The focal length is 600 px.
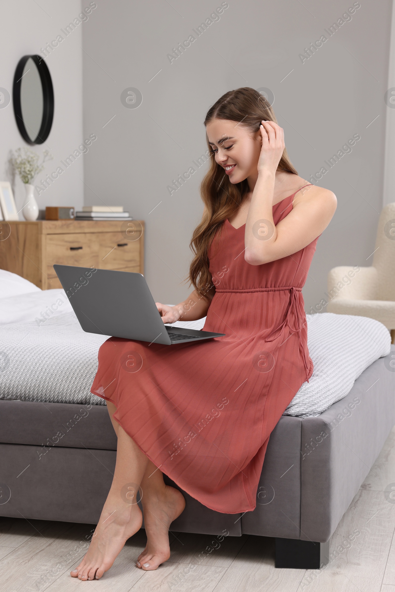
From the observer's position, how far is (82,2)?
4621mm

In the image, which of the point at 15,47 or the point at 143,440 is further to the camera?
the point at 15,47

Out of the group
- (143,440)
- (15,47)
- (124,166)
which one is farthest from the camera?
(124,166)

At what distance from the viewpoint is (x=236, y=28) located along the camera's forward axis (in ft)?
14.1

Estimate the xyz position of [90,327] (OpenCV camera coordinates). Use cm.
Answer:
(-26, 8, 145)

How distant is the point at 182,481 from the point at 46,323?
924 millimetres

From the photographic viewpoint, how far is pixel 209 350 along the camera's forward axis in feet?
4.58

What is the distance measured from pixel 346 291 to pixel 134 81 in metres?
2.37

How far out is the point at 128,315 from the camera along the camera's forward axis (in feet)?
4.30

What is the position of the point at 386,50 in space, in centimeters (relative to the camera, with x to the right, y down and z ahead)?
(127, -165, 401)

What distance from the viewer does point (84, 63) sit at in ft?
15.3

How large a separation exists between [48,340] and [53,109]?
2925 millimetres

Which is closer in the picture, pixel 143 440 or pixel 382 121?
pixel 143 440

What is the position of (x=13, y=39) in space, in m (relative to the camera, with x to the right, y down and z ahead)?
(-1.14, -1.59, 3.69)

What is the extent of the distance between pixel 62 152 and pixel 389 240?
242 centimetres

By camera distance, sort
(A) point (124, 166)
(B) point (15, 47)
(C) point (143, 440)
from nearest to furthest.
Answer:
(C) point (143, 440)
(B) point (15, 47)
(A) point (124, 166)

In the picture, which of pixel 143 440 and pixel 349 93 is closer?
pixel 143 440

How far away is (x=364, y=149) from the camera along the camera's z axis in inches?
162

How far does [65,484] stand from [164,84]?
3.64m

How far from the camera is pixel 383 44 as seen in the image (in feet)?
13.2

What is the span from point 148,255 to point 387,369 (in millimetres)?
2967

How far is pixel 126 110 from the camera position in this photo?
15.2 feet

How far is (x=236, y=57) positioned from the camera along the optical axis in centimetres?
431
